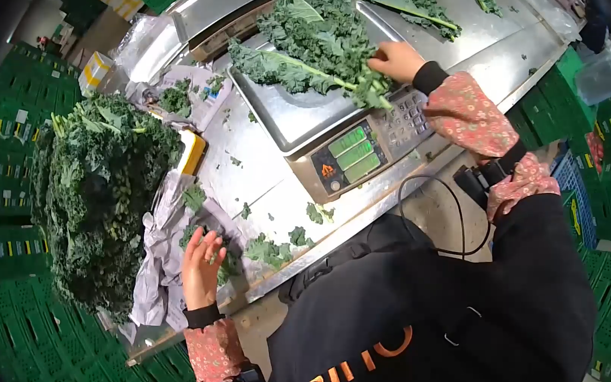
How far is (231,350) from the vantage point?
12.32 inches

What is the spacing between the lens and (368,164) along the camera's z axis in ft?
1.444

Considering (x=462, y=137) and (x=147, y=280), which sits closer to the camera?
(x=462, y=137)

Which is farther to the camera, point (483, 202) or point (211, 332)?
point (211, 332)

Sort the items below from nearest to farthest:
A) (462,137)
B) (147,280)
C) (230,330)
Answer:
1. (462,137)
2. (230,330)
3. (147,280)

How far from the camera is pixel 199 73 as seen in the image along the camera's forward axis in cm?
55.8

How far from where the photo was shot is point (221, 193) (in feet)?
1.694

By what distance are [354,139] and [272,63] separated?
21.2 centimetres

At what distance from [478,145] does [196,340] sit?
1.583 ft

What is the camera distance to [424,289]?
0.192m

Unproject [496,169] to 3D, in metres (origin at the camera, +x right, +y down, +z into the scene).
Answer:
(0.238, -0.032, 0.217)

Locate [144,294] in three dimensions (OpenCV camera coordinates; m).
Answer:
(-0.433, 0.265, 0.461)

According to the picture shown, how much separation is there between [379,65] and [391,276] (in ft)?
1.009

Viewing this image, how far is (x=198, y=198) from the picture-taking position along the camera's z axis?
0.511 meters

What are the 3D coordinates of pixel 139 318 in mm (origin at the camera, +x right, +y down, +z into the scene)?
(-479, 349, 459)

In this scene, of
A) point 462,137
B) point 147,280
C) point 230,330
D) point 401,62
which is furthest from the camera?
point 147,280

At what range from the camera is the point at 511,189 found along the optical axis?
0.190 meters

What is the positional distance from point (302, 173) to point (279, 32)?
0.291m

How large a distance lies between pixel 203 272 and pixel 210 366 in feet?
0.569

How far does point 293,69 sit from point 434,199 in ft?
3.839

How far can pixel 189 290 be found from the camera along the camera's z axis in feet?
1.083

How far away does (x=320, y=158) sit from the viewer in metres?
0.421

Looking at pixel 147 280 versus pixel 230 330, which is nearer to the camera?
pixel 230 330
